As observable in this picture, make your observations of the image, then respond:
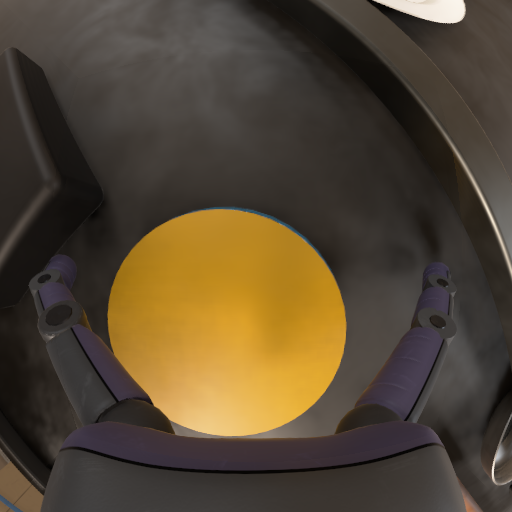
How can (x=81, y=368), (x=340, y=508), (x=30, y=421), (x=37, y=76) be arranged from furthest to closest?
(x=30, y=421), (x=37, y=76), (x=81, y=368), (x=340, y=508)

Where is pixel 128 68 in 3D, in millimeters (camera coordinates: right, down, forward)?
(-87, -127, 132)

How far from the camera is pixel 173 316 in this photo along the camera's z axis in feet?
0.328

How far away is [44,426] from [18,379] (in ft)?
0.159

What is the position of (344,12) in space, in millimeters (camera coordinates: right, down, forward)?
(46, -126, 89)

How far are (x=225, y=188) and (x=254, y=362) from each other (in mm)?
87

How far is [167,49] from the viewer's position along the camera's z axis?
0.131m

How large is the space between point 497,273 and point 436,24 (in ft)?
0.712

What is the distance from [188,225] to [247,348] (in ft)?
0.178

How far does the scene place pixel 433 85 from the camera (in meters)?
0.090

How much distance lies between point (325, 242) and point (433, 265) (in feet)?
0.205

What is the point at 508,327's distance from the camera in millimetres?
113

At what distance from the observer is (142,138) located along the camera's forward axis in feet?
0.440

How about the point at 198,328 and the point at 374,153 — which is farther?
the point at 374,153

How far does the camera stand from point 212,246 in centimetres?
10.1

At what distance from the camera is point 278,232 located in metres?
0.102

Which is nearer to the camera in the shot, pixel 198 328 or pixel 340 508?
pixel 340 508

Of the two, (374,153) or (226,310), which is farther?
(374,153)

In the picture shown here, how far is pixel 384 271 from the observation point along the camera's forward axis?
0.136 metres

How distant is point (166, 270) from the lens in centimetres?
10.1

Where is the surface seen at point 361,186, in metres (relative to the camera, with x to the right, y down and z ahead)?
(0.059, -0.039, 0.134)

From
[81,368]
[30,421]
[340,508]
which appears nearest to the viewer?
[340,508]

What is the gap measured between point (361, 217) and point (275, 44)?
0.124m
